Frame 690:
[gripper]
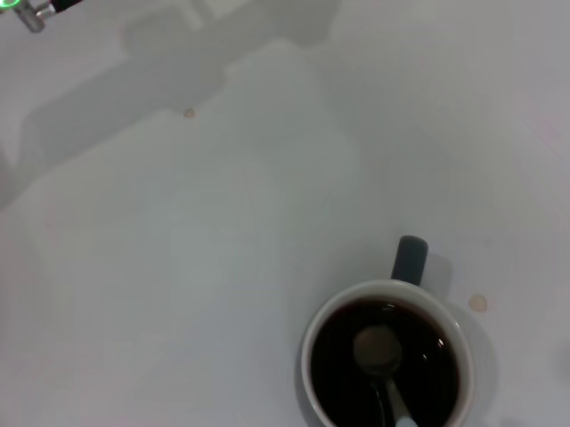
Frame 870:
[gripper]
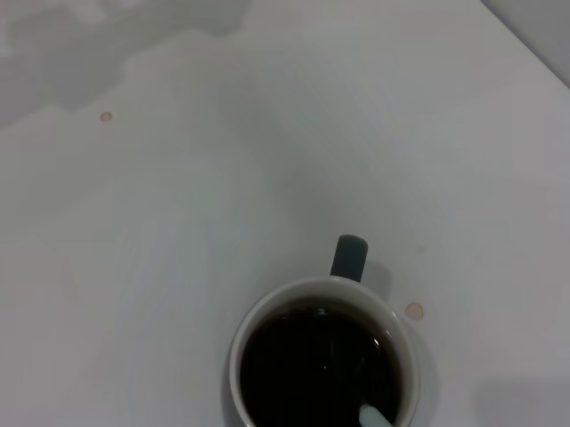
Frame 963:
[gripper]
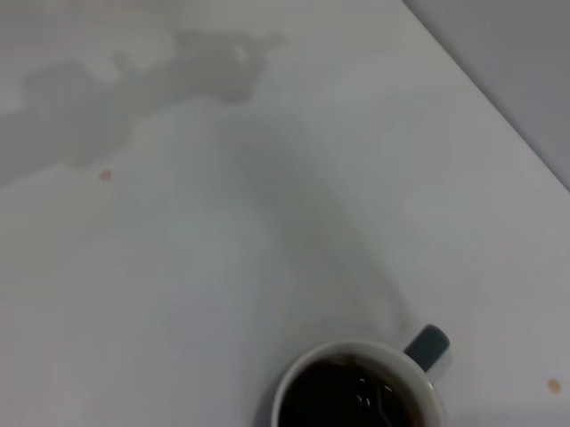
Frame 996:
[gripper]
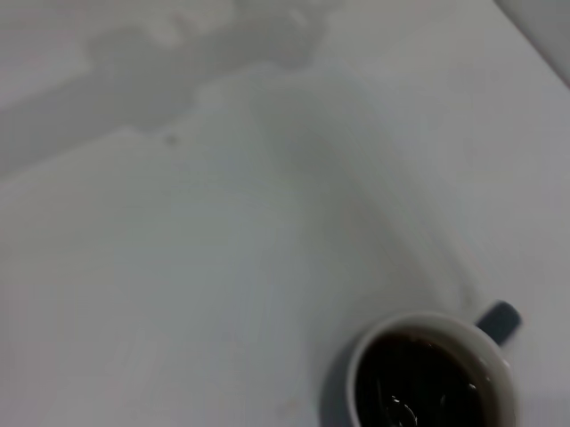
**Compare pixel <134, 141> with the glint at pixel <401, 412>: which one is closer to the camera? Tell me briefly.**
Closer: the glint at pixel <401, 412>

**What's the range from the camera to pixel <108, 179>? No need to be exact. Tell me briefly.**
Close to 15 inches.

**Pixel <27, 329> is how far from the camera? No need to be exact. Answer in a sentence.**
The depth is 13 inches.

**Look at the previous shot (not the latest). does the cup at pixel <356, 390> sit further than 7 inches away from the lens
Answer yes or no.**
yes

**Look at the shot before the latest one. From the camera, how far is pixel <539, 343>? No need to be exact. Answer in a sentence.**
I'd say 14 inches.

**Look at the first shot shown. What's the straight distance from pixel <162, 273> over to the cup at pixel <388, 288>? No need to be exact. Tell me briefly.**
Somewhere around 6 inches.

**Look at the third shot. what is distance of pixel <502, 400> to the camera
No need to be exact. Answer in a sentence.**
It's about 13 inches away.

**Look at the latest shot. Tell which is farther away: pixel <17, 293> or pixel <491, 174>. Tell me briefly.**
Probably pixel <491, 174>.

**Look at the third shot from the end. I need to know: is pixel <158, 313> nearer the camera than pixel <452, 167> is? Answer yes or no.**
yes

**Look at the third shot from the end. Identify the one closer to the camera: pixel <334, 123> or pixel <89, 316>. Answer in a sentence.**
Pixel <89, 316> is closer.

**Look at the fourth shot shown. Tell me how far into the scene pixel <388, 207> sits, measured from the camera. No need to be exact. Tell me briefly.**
15 inches or so.

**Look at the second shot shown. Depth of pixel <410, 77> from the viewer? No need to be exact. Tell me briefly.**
Estimated at 16 inches.

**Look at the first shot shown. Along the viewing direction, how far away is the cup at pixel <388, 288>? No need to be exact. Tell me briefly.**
Close to 11 inches.

